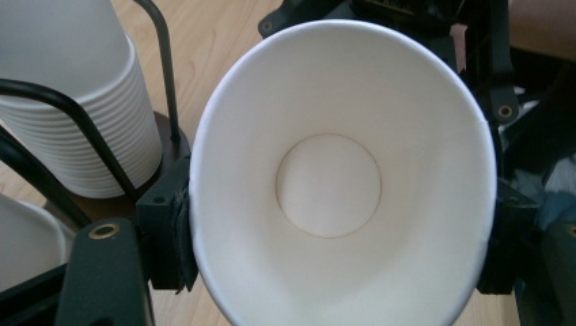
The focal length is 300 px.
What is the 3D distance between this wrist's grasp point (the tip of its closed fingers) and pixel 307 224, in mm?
17

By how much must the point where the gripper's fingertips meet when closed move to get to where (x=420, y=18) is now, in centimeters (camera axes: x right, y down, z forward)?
(5.1, -7.3, 2.0)

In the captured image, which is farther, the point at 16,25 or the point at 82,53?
the point at 82,53

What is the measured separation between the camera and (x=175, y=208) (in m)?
0.07

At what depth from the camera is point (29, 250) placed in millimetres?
126

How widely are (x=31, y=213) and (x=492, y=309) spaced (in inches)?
12.48

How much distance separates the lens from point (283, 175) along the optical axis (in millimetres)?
111

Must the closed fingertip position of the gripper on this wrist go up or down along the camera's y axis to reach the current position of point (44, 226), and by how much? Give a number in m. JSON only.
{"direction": "down", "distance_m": 0.023}

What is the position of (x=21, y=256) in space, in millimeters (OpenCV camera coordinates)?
(-111, 39, 122)

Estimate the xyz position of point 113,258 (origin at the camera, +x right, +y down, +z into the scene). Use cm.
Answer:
(-3.4, 1.8, 5.6)

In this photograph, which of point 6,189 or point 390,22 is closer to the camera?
point 390,22

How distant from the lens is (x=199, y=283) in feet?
0.68

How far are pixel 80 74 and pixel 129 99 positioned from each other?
1.29 inches

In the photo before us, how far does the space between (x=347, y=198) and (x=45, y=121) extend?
0.495 ft

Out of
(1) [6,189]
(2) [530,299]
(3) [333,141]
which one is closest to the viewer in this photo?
(2) [530,299]

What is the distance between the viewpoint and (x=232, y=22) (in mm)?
376

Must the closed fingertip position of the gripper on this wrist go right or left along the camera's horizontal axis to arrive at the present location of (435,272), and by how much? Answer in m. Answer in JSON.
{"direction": "right", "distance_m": 0.026}

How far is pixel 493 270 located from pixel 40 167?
0.503 feet

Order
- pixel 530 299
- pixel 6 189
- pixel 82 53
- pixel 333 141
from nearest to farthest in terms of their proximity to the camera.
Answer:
pixel 530 299
pixel 333 141
pixel 82 53
pixel 6 189

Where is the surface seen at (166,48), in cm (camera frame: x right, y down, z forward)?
(-7.5, -7.1, 18.0)

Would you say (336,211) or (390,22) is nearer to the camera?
(336,211)

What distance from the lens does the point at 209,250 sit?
0.235 feet

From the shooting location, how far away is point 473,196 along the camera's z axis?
0.220 ft

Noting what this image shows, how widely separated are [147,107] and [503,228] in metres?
0.20

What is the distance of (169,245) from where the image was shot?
0.07 m

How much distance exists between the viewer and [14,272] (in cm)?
11.9

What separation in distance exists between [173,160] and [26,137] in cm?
9.6
